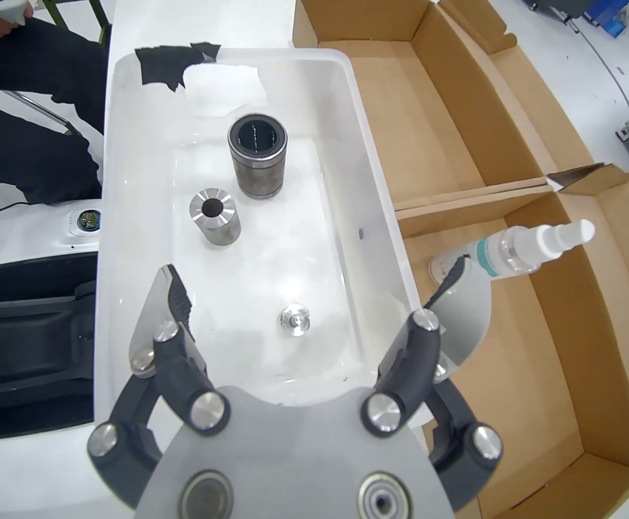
would the taller dark bearing sleeve at (258,157) be more than 0.022 metres across
=> yes
distance the short metal cylinder at (214,216) and the taller dark bearing sleeve at (258,157)
I need it in m.
=> 0.065
Can you estimate how long the taller dark bearing sleeve at (258,157) is in m?
=> 0.079
